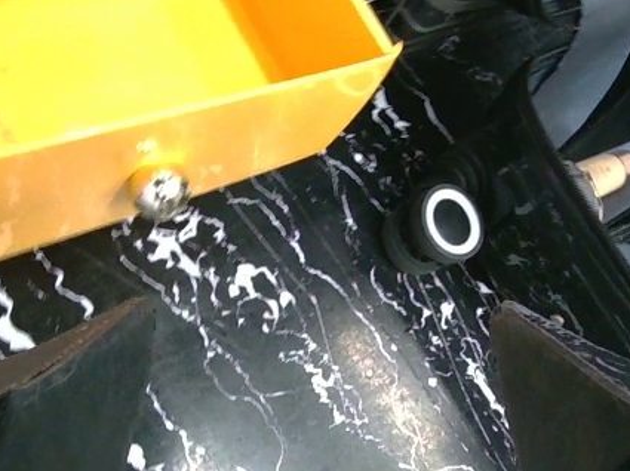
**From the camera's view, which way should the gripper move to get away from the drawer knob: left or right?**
right

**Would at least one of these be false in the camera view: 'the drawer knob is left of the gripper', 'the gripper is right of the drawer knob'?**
no

